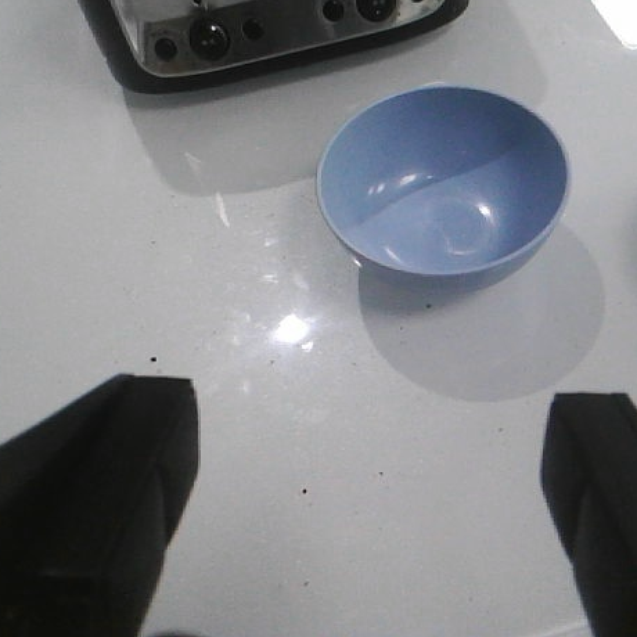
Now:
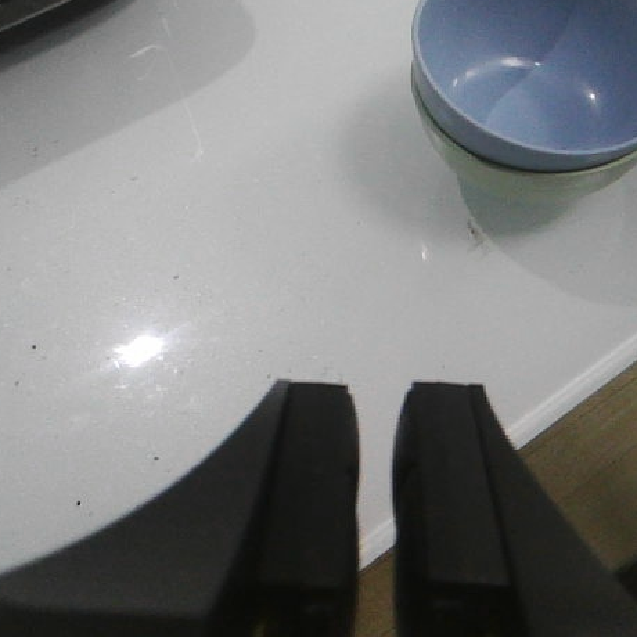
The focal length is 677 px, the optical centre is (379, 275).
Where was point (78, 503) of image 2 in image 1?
[305, 492]
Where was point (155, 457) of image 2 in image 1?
[382, 473]
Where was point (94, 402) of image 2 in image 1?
[336, 402]
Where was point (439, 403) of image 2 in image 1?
on the gripper
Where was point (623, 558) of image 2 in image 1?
out of view
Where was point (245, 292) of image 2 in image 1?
[492, 340]
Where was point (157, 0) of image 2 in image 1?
[456, 42]
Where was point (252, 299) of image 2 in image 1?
[497, 349]
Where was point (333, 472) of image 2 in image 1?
on the gripper
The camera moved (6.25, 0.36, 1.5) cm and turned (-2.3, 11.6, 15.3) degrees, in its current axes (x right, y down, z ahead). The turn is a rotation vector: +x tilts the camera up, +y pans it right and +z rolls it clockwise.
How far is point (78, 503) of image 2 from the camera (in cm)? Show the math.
In image 1: (305, 492)
Lens distortion: small
With the camera's turn undone = (305, 492) rotated by (2.3, -11.6, -15.3) degrees = (224, 500)
Shift in x = 224 - 78 = 146 px
Pixels from centre = 224 - 379 = -155 px
Depth = (focal length * move right - pixels from centre * move ahead) / shift = (677 * 6.25 - (-155) * 1.5) / 146 = (4231.25 - (-232.5)) / 146 = 4463.75 / 146 = 30.6 cm
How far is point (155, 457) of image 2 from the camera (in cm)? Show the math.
In image 1: (382, 473)
Lens distortion: small
With the camera's turn undone = (382, 473) rotated by (2.3, -11.6, -15.3) degrees = (295, 457)
Shift in x = 295 - 155 = 140 px
Pixels from centre = 295 - 379 = -84 px
Depth = (focal length * move right - pixels from centre * move ahead) / shift = (677 * 6.25 - (-84) * 1.5) / 140 = (4231.25 - (-126)) / 140 = 4357.25 / 140 = 31.1 cm
